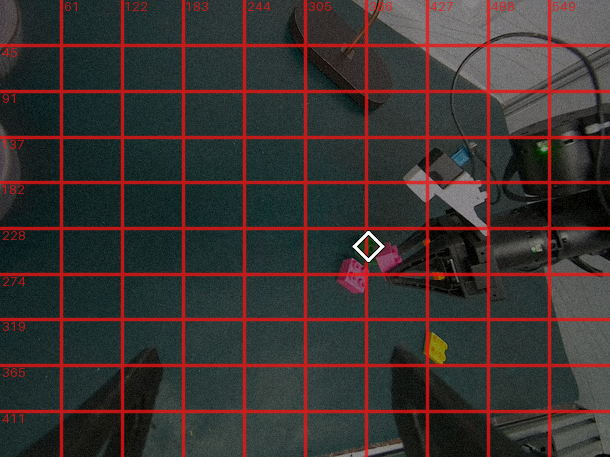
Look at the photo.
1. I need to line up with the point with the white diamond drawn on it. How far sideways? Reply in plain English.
Lining my fingers up with the point with the white diamond drawn on it takes a sideways move of 4.8 inches right.
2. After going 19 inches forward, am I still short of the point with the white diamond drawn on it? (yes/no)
no
